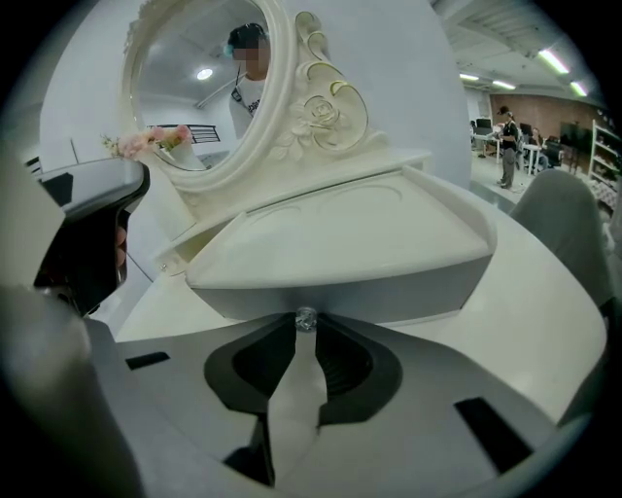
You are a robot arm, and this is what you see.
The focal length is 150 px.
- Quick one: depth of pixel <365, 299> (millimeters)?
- 84 mm
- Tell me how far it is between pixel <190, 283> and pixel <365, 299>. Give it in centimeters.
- 15.9 cm
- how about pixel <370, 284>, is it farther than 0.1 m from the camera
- no
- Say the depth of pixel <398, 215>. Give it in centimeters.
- 9.6 cm
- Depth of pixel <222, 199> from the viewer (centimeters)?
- 34.4 cm
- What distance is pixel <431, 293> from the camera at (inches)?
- 2.9 in
